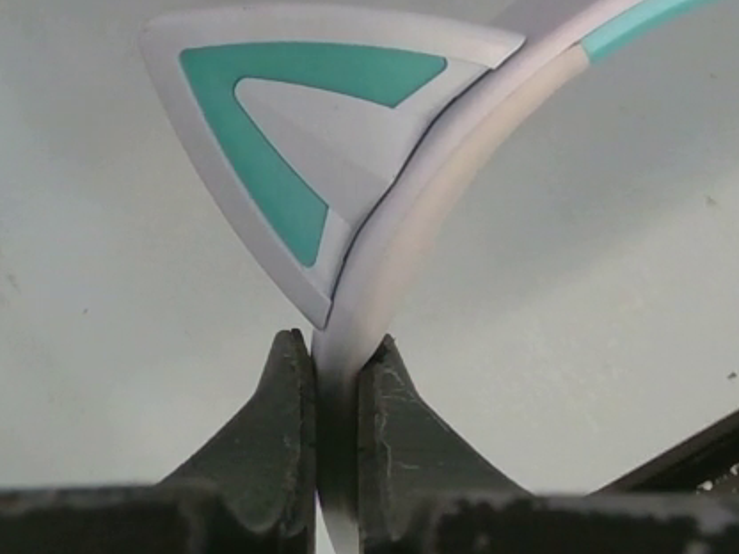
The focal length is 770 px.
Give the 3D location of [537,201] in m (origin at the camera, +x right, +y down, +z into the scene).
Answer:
(0.077, -0.035, 0.351)

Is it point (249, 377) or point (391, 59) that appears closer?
point (391, 59)

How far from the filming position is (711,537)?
3.4 centimetres

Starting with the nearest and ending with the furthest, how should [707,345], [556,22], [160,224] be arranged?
[556,22] < [707,345] < [160,224]

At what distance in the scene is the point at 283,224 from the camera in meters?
0.117

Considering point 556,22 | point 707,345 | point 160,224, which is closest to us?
point 556,22

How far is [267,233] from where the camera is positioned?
118 mm

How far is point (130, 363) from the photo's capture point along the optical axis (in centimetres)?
39.4

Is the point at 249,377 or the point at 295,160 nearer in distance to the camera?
the point at 295,160

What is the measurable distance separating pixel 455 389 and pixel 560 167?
116 millimetres

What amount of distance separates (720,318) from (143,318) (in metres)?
0.278

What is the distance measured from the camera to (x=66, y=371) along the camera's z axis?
401 mm

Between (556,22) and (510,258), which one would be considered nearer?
(556,22)

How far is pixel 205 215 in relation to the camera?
37.4 cm

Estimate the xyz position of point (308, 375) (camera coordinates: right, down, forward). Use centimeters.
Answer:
(-0.9, 1.5, 11.5)

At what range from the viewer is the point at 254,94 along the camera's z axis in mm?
108

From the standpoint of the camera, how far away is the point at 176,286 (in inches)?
15.09

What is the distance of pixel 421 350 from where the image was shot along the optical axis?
14.61 inches

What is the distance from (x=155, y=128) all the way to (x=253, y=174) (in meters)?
0.277

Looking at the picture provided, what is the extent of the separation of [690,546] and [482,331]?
1.098 ft

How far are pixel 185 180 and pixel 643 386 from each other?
0.240 meters

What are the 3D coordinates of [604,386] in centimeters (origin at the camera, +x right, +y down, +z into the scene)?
(11.0, 5.1, 36.3)

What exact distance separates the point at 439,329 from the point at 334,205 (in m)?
0.257
